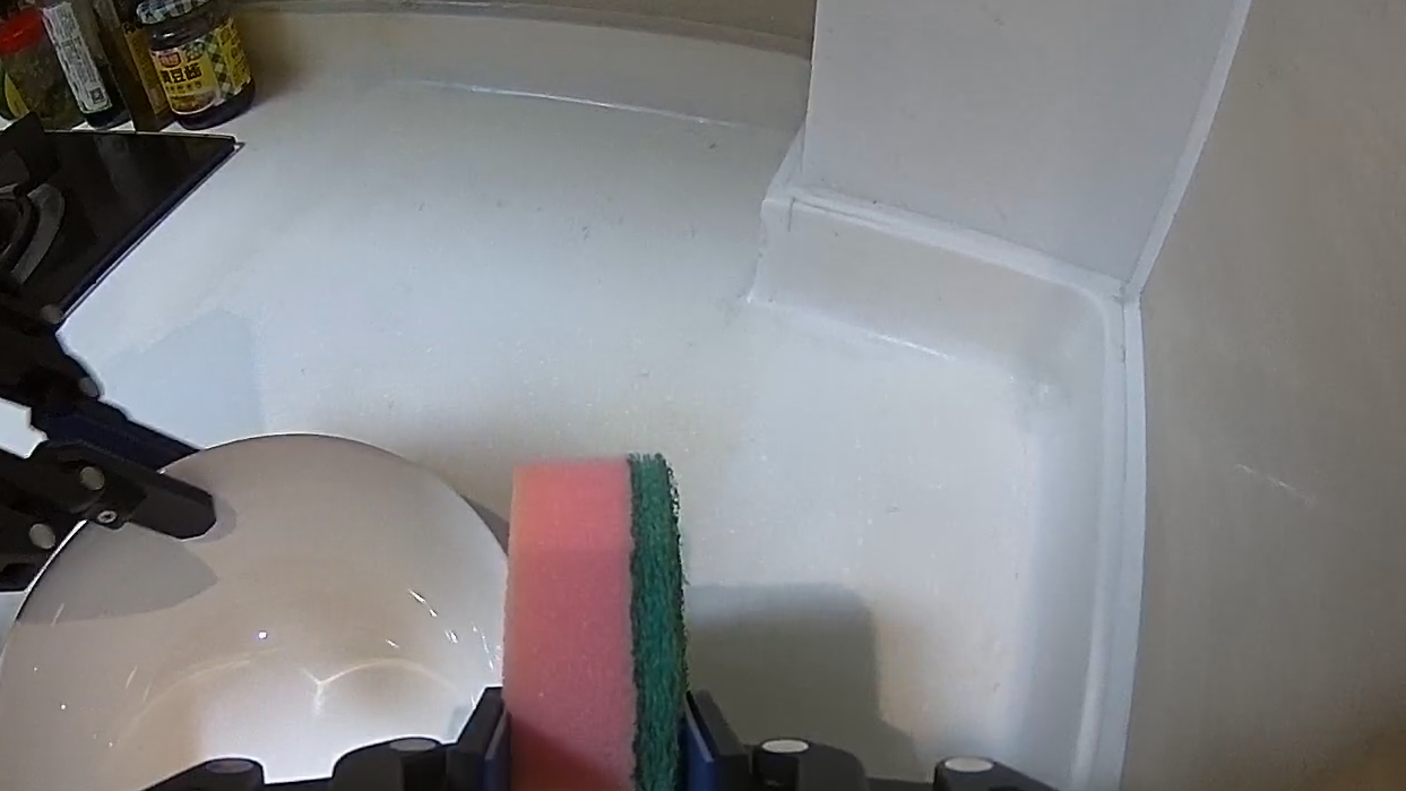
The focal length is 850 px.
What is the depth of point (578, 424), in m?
0.328
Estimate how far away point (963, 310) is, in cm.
31.7
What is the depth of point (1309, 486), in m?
0.123
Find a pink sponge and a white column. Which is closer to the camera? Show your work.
Pink sponge: at (571, 636), depth ≈ 13.8 cm
White column: at (984, 114), depth ≈ 25.7 cm
Compare the depths: 13.8 < 25.7
Answer: pink sponge
